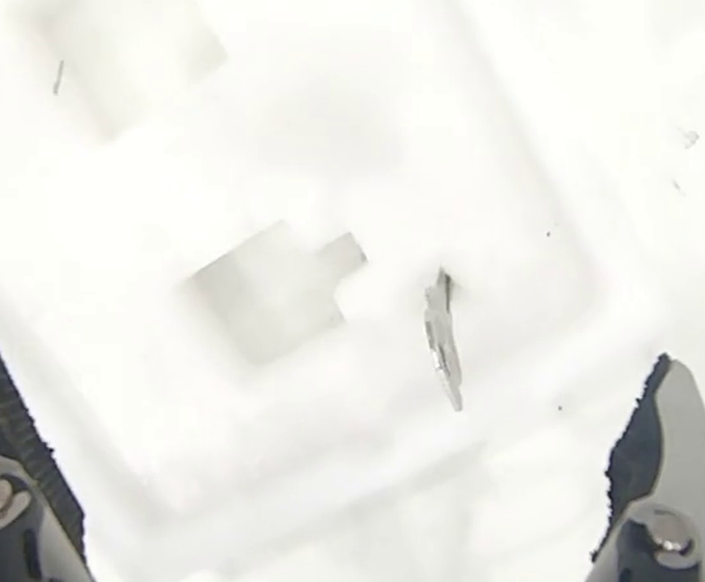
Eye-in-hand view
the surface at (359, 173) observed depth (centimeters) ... 21.5
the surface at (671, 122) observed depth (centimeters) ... 21.2
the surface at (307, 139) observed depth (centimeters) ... 19.7
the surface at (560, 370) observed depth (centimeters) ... 23.2
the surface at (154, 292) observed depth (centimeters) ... 19.6
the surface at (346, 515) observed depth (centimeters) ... 25.0
